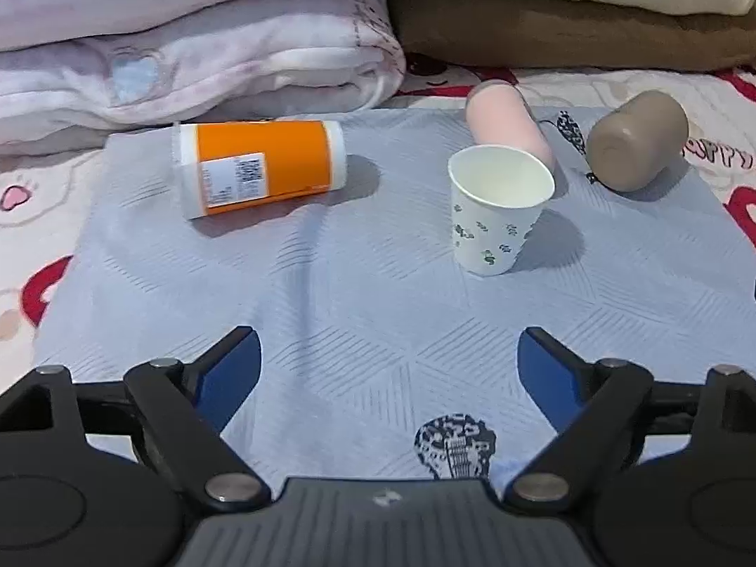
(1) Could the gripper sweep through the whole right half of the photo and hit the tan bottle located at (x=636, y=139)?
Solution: yes
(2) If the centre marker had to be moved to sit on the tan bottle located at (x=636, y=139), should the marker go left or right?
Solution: right
